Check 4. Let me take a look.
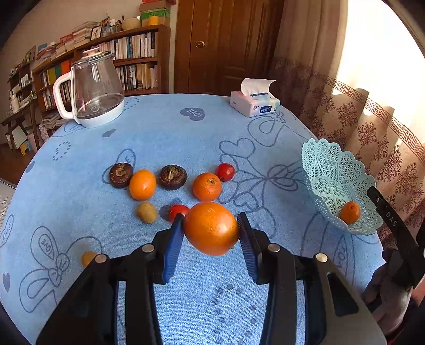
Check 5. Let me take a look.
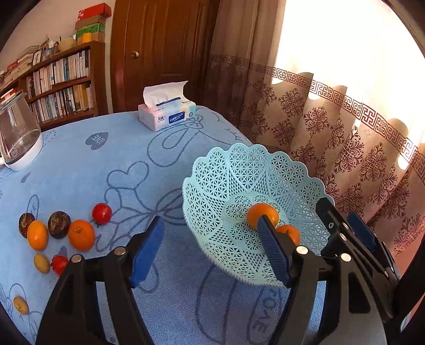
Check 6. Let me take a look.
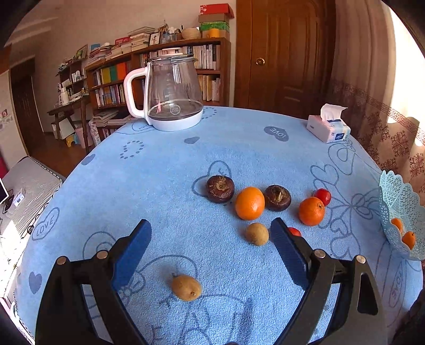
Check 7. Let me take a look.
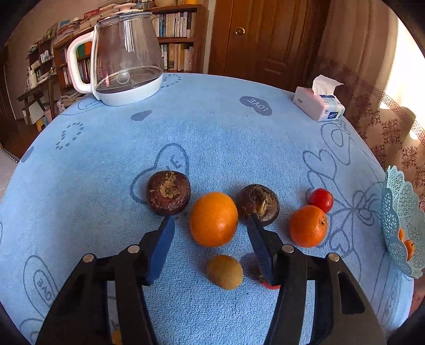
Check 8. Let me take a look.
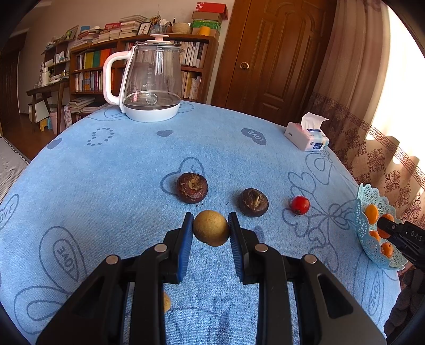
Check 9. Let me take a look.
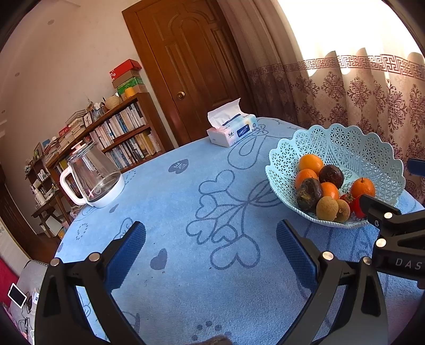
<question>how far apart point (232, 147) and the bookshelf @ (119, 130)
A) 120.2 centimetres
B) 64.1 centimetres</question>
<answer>A</answer>
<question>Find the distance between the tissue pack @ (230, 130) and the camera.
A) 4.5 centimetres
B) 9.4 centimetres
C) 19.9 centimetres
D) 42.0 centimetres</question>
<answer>D</answer>
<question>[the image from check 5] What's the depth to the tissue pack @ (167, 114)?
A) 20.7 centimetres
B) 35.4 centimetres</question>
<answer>B</answer>
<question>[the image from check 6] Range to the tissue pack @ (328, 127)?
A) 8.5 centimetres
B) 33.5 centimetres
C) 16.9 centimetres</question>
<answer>B</answer>
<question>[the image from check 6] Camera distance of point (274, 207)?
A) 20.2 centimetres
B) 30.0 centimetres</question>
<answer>A</answer>
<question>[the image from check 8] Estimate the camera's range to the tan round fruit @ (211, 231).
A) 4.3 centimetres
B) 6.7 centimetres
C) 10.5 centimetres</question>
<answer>C</answer>
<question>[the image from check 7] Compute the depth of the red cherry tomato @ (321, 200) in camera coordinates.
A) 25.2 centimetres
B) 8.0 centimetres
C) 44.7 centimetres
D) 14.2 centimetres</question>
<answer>D</answer>
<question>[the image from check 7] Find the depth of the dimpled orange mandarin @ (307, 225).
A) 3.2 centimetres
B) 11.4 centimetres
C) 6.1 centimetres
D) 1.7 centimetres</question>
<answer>B</answer>
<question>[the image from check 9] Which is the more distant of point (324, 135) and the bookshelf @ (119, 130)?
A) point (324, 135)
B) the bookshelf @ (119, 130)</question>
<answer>B</answer>
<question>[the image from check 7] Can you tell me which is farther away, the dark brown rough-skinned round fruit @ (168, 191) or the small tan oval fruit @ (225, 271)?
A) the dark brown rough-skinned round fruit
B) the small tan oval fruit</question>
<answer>A</answer>
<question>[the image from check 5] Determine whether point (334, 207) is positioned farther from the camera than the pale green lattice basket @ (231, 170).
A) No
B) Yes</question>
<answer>A</answer>
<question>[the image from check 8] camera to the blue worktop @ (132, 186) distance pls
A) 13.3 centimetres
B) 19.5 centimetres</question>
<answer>B</answer>
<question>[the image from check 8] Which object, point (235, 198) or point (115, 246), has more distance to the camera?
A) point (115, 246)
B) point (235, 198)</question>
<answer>B</answer>
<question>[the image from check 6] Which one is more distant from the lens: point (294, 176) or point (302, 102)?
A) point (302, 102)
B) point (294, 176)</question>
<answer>A</answer>
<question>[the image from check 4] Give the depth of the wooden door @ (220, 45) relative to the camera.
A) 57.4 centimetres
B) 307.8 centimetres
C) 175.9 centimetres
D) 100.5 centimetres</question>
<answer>D</answer>
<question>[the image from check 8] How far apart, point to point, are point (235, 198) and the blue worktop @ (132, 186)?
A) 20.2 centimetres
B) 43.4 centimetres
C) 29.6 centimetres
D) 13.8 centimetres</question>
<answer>D</answer>
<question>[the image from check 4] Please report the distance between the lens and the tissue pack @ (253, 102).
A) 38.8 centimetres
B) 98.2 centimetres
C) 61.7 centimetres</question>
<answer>A</answer>
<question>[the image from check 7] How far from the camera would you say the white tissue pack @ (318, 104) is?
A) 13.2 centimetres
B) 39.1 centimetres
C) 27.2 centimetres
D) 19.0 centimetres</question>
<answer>C</answer>
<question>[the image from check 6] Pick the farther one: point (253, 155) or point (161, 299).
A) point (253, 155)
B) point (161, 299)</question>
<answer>A</answer>
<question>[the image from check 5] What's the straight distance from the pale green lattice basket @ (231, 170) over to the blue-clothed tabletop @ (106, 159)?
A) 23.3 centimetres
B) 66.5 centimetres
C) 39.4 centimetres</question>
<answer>A</answer>
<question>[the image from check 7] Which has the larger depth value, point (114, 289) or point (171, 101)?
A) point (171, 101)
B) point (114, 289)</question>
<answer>A</answer>
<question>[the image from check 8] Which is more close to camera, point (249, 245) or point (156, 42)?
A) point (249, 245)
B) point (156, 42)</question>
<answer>A</answer>
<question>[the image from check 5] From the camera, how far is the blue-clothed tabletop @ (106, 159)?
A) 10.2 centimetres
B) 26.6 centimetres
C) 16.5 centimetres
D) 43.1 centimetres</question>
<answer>B</answer>
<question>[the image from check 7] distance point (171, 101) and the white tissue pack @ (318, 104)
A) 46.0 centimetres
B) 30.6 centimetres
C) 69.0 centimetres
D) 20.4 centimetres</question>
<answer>B</answer>
